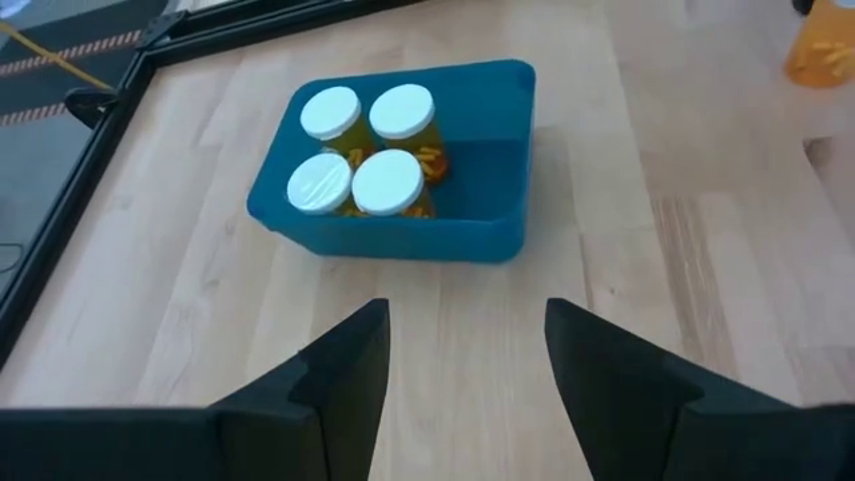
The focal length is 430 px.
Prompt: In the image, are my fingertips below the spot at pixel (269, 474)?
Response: no

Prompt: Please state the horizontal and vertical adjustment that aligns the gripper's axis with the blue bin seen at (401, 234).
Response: left: 2.9 centimetres, down: 2.9 centimetres

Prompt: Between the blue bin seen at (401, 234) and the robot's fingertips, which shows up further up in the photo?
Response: the blue bin seen at (401, 234)

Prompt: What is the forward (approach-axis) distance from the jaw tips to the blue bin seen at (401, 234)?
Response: approx. 15.2 centimetres

